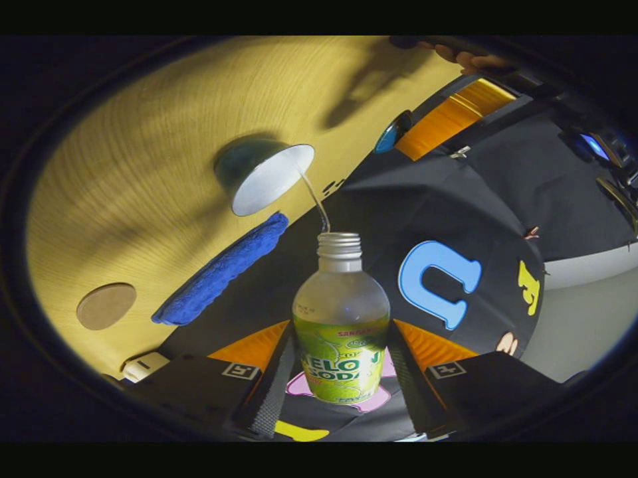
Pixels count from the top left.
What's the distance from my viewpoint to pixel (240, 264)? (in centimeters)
34.9 cm
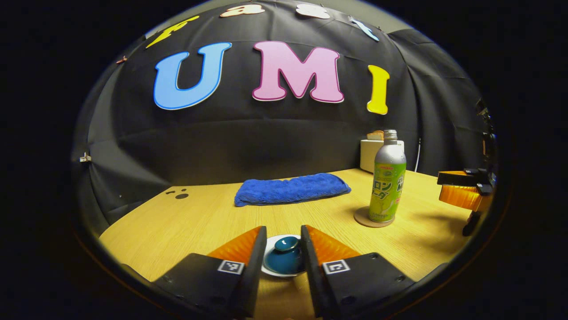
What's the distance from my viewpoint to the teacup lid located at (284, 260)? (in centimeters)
10.3 cm
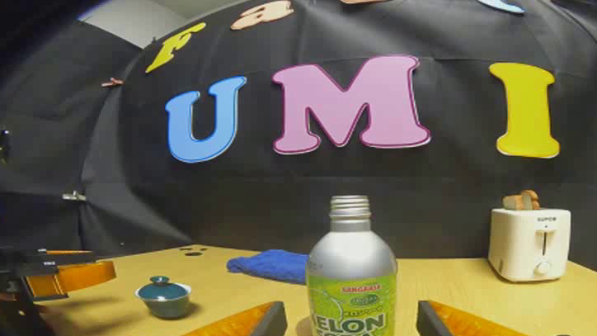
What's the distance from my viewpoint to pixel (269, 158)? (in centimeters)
64.0 cm
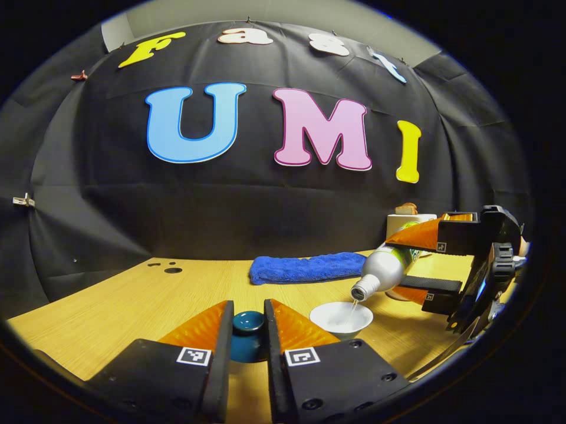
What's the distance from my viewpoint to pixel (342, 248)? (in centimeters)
73.0 cm
